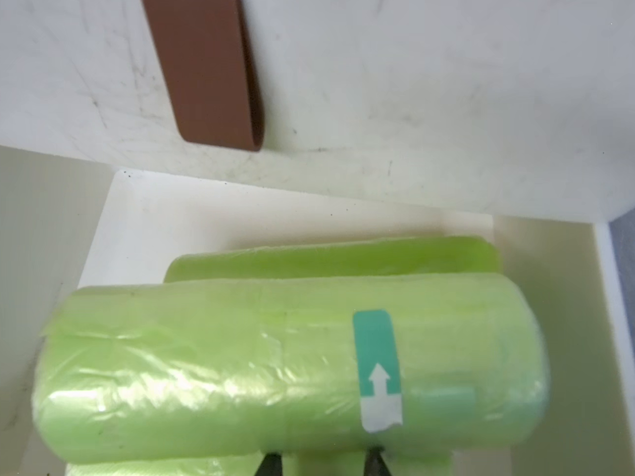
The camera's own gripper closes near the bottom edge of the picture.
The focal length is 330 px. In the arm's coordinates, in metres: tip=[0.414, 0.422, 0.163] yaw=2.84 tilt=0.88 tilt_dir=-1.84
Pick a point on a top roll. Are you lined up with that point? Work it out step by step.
Top roll: pixel (266, 372)
Going straight down, the gripper lands at: (322, 469)
Offset right in the picture: about -0.014 m
Offset up in the picture: about 0.023 m
Picture right, in the arm's axes = (cos(yaw), sin(yaw)) = (cos(2.84), sin(2.84)) = (-0.955, 0.297)
Picture up, in the arm's axes = (-sin(yaw), cos(yaw)) = (-0.297, -0.955)
Move = offset right * picture right + offset up * picture up = -0.014 * (-0.955, 0.297) + 0.023 * (-0.297, -0.955) = (0.007, -0.026) m
Goal = tip + move = (0.414, 0.422) + (0.007, -0.026) = (0.421, 0.396) m
Distance to move = sqrt(0.007^2 + (-0.026)^2) = 0.027 m
Lined up (within 0.02 m)? 0.027 >= 0.02, so no
